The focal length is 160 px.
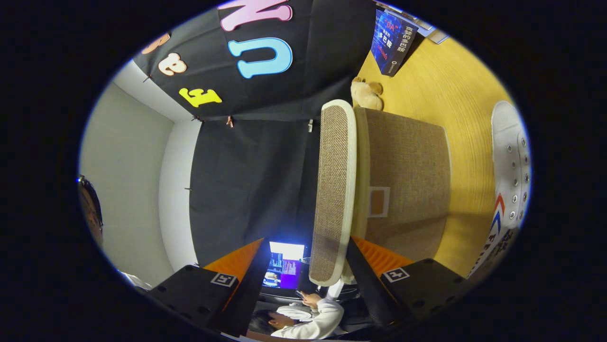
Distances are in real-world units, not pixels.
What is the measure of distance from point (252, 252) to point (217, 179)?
129.6 cm

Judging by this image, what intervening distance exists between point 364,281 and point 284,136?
1242mm

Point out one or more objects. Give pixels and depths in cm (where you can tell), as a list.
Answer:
- book (392, 42)
- bench (455, 90)
- screen (283, 268): 100.8 cm
- person (308, 318)
- storage box (408, 180): 15.1 cm
- soft toy (366, 94): 42.5 cm

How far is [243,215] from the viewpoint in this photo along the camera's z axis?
3.720 ft

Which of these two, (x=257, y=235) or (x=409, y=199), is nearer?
(x=409, y=199)

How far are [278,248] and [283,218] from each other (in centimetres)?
26.2

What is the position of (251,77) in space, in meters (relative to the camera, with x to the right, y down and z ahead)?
(-0.342, -0.689, 0.709)

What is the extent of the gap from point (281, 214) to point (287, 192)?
20.0 centimetres

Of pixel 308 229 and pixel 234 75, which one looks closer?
pixel 234 75

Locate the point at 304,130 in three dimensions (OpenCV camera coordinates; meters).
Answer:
(-0.032, -0.427, 1.201)

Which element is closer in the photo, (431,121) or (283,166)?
(431,121)

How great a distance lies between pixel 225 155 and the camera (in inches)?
47.14

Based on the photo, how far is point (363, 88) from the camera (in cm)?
43.5

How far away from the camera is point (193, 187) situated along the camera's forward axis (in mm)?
1174

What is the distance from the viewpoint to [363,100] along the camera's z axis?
43.8 cm

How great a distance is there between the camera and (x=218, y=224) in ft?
3.68

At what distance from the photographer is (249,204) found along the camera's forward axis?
3.762 ft

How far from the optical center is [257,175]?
117.4cm
